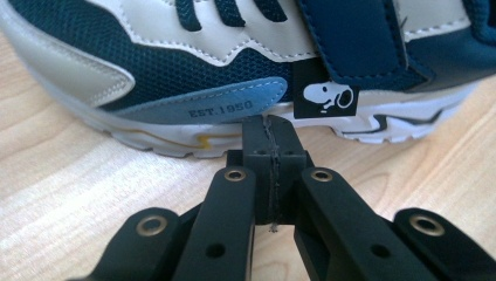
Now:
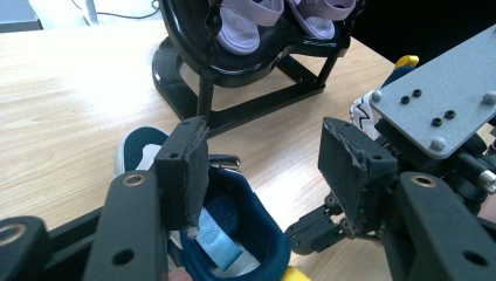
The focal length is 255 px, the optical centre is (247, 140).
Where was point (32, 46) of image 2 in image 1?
out of view
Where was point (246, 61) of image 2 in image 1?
out of view
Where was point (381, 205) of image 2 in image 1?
on the gripper
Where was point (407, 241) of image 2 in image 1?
on the gripper
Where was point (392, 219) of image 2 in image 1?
on the gripper
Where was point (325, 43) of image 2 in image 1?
out of view
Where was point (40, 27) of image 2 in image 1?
out of view
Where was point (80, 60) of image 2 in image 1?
out of view
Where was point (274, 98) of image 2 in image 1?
out of view
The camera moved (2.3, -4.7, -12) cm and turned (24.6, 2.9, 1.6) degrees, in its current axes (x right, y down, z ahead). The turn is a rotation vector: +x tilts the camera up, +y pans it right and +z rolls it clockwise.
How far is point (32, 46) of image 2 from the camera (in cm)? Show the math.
In image 1: out of view, so can't triangulate
Depth by eye ~ 37.3 cm
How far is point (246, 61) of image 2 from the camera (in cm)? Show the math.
In image 1: out of view, so can't triangulate
Depth by eye ~ 27.3 cm
